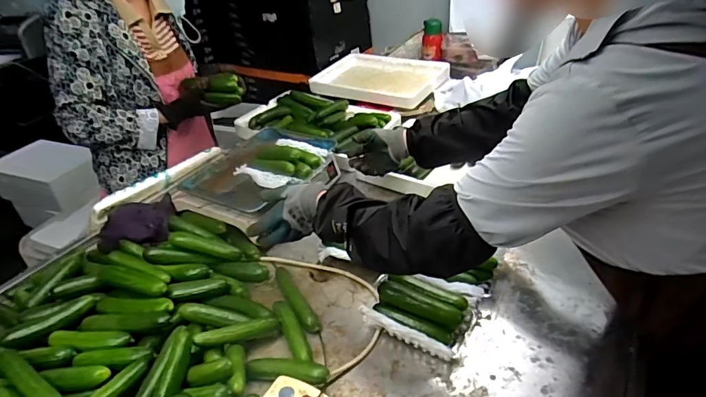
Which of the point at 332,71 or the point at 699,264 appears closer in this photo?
the point at 699,264

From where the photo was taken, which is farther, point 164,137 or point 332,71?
point 332,71

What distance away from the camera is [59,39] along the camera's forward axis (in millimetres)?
953

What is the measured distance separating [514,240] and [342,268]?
16.69 inches

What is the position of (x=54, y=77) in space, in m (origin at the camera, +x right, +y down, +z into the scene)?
(-0.670, -0.271, 1.001)

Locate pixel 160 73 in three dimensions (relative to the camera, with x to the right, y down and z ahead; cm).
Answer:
(-47.5, -30.9, 109.9)

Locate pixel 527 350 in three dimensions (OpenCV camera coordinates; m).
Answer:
(0.278, 0.242, 0.710)

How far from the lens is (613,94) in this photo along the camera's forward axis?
0.45 m

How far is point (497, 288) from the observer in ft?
2.71

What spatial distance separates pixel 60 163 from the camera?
1891mm

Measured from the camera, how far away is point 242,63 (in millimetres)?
2059

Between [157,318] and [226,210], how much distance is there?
28.2 centimetres

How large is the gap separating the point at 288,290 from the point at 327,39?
1.30 metres

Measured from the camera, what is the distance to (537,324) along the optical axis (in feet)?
2.50

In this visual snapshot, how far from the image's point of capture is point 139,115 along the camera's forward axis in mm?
1083

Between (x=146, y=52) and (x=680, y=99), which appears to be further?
(x=146, y=52)

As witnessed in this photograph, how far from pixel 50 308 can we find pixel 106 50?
0.58 metres

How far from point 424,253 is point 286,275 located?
13.83 inches

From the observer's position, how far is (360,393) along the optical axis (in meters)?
0.67

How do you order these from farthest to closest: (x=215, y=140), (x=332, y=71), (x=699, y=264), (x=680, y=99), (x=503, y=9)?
1. (x=332, y=71)
2. (x=503, y=9)
3. (x=215, y=140)
4. (x=699, y=264)
5. (x=680, y=99)

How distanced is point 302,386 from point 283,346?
0.359 feet

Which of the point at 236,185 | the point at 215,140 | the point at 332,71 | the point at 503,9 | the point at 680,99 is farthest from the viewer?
the point at 332,71

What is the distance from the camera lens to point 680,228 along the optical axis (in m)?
0.53
